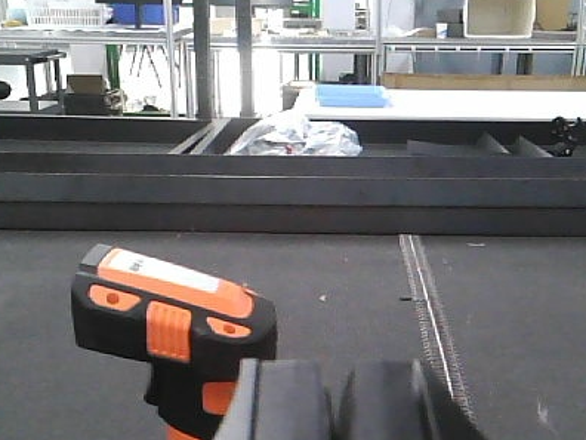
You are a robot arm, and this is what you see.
| pale seam strip position in the image | (432, 314) |
| the surface at (366, 431) observed depth | 9.5 centimetres |
| scanner gun (x, y) | (176, 331) |
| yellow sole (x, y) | not found |
| direct distance the surface at (130, 322)–the surface at (159, 248) | 59.1 centimetres |
